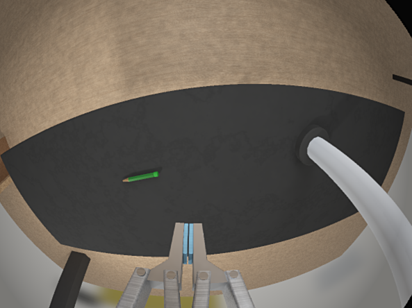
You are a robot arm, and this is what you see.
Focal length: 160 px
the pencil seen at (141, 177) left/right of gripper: left
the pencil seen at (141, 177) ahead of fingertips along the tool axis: 19.1 centimeters
